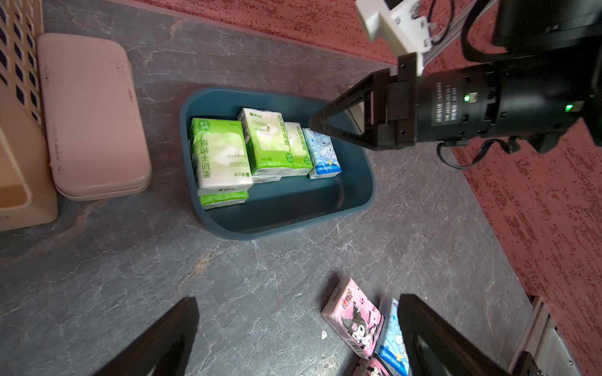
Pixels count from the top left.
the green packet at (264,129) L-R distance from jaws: left 4.1 cm
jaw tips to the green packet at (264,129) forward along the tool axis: 19.2 cm
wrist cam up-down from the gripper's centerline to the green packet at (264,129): up 3.0 cm
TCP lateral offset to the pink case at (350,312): right 6.3 cm
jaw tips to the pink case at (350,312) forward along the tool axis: 10.3 cm
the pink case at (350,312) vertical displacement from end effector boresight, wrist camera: down 15.7 cm
